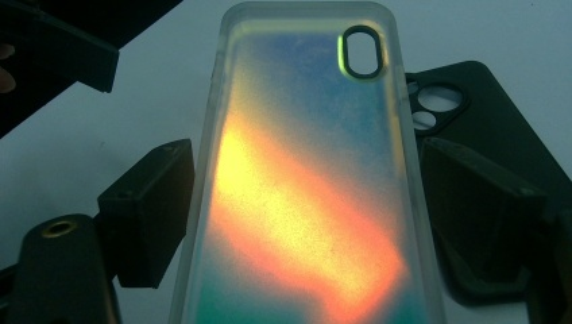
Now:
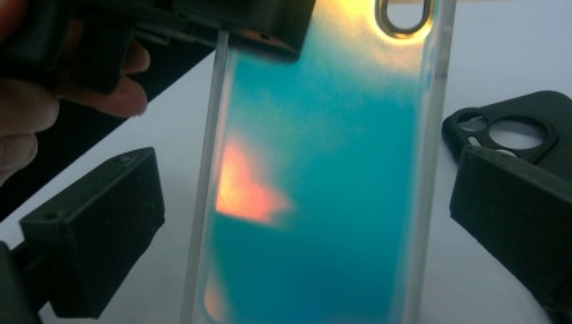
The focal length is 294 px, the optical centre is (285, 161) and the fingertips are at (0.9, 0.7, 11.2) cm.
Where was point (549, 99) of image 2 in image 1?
[470, 67]
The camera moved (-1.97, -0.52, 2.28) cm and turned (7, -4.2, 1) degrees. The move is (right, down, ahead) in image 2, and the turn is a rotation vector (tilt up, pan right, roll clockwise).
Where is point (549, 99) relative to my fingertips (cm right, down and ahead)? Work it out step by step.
Same point in image 1: (470, 67)
Lens distortion: small
Without the rotation = (470, 67) rotated by (-7, 4.2, -1) degrees = (493, 98)
Disparity in x = 493 − 549 = -56 px
Pixels from centre = 493 − 285 = 208 px
Depth = (focal length × move right − pixels from centre × move ahead) / disparity = (294 × (-1.97) − 208 × 2.28) / (-56) = (-579.18 − 474.24) / (-56) = -1053.42 / (-56) = 18.8 cm
Right of the camera ≈ 17.1 cm
Down from the camera ≈ -4.0 cm
From the fingertips = (right, down, depth) − fingertips = (17.1, -4.0, 18.8) − (0.9, 0.7, 11.2) = (16.2, -4.7, 7.6) cm
Would closing now pinch that exact spot? no
